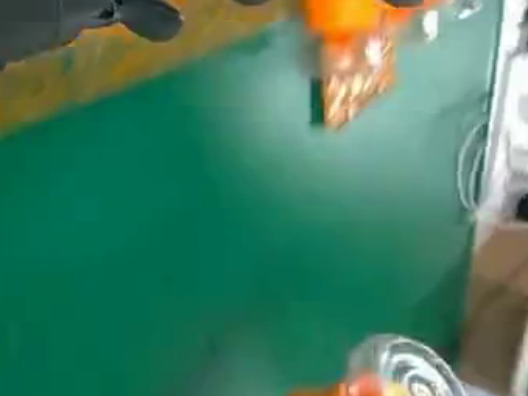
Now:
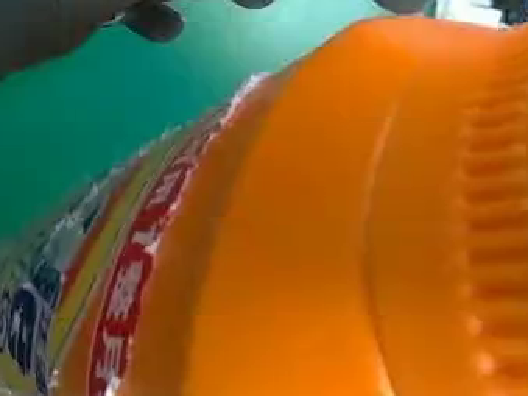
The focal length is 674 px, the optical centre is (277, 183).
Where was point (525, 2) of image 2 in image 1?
out of view
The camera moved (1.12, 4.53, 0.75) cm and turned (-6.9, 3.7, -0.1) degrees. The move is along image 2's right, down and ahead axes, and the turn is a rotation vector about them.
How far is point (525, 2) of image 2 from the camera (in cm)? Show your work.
In image 1: out of view, so can't triangulate
Estimated depth ~ 88.6 cm
